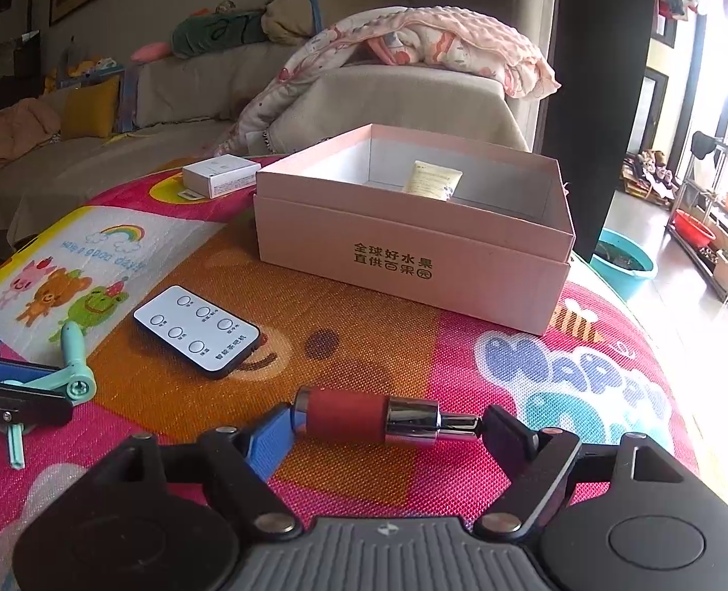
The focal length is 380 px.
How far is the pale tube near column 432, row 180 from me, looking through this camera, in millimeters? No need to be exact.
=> Approximately 312 mm.
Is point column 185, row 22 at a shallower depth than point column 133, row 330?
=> no
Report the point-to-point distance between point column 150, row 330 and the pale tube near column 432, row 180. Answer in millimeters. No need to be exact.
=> About 244 mm apart.
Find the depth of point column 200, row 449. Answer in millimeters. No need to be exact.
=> 81 mm, roughly.
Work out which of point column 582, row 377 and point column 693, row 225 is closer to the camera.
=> Closer: point column 582, row 377
